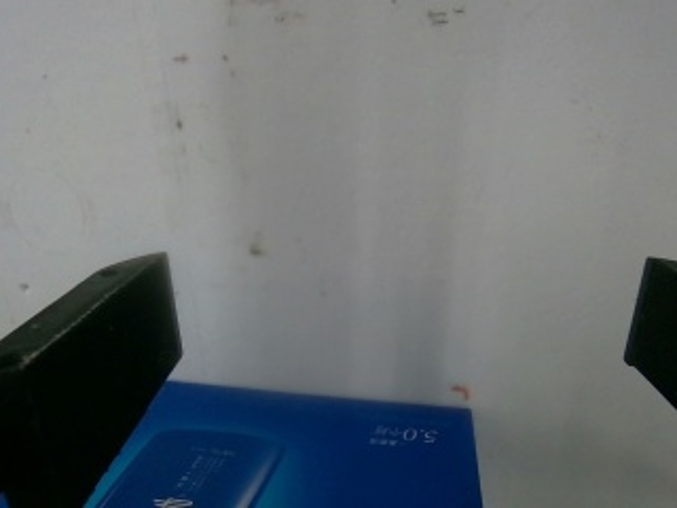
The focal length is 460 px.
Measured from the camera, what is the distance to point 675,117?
0.195 meters

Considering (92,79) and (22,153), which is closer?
(92,79)

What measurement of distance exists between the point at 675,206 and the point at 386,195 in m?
0.134

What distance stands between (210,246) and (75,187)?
0.085 m

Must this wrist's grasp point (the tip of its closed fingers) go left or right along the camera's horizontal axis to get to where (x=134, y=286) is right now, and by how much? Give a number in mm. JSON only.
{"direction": "left", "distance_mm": 50}

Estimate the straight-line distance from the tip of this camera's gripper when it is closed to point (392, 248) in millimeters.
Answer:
126

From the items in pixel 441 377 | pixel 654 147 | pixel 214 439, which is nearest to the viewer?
pixel 654 147

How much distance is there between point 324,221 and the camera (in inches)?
9.41

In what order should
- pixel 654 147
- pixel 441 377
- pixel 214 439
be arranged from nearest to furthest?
pixel 654 147
pixel 214 439
pixel 441 377

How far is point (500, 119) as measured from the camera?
210 mm

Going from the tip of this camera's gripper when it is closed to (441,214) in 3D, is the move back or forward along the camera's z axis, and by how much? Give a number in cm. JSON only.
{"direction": "forward", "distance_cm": 11.5}

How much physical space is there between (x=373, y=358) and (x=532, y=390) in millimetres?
87

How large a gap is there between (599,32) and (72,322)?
22.2 centimetres

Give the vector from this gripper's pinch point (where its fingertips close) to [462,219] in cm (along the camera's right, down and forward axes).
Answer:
(4.7, -1.9, 11.4)

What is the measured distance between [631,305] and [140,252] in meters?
0.263

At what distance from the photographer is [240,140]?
23.7cm

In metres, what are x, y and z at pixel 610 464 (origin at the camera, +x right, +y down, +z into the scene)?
(0.149, 0.116, 0.244)

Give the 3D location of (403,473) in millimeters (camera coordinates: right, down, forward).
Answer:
(29, 98, 205)

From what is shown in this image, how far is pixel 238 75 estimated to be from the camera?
228 millimetres

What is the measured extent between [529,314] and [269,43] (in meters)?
0.186

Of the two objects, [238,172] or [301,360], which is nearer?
[238,172]

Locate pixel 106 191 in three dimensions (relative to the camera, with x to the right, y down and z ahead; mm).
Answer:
(-129, -35, 260)

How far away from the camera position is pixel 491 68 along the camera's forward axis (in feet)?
0.671

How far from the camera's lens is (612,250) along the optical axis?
21.5 centimetres

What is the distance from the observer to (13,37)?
0.806 ft

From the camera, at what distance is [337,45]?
215 mm

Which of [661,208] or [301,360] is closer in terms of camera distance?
[661,208]
